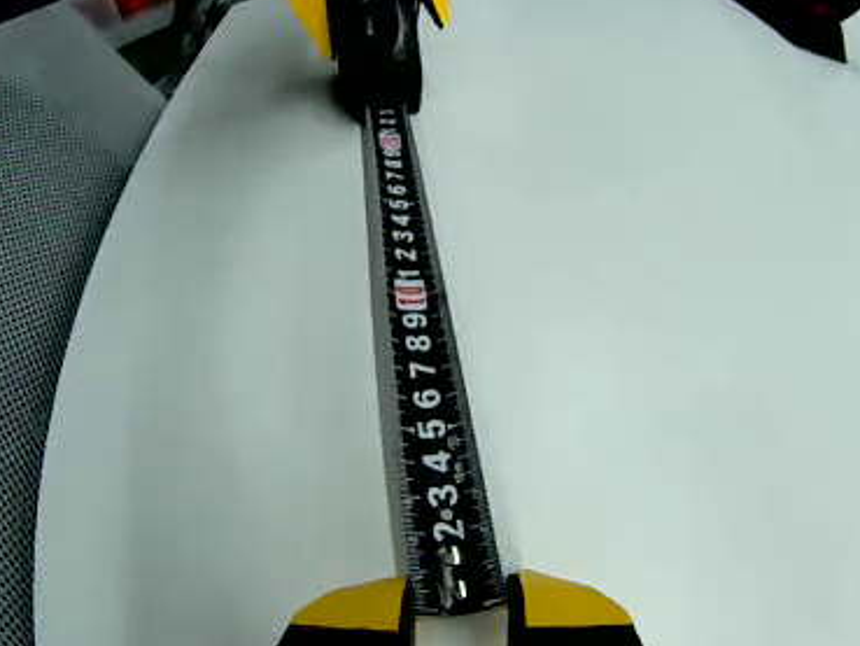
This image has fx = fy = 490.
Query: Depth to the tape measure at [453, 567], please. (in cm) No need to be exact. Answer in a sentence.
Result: Measured from the camera, the tape measure at [453, 567] is 11 cm away.
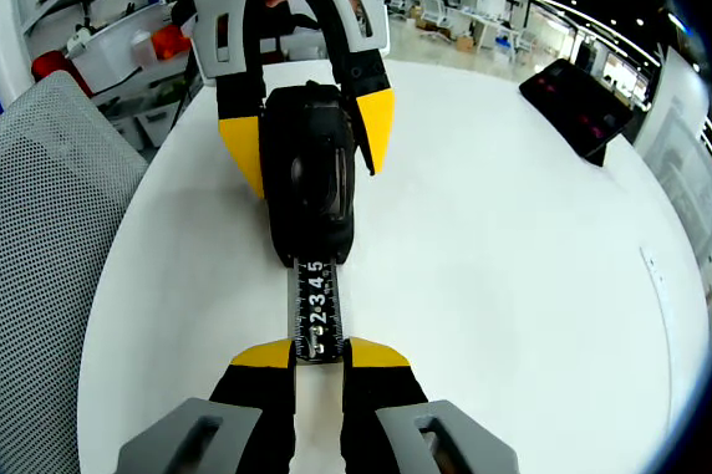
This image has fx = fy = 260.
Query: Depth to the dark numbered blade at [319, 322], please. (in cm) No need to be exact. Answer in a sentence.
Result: Measured from the camera, the dark numbered blade at [319, 322] is 12 cm away.
